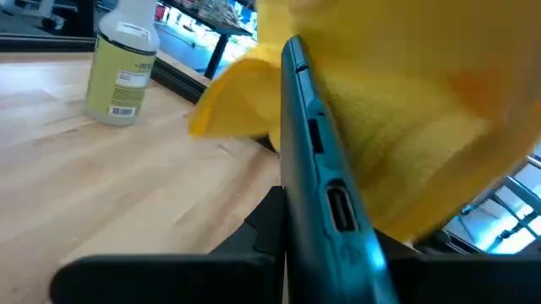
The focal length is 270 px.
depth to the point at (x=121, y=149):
36 cm
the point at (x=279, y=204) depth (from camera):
9 cm
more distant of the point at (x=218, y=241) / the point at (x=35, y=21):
the point at (x=35, y=21)
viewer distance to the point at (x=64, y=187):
27 cm
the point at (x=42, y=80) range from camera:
40 cm
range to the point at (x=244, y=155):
50 cm
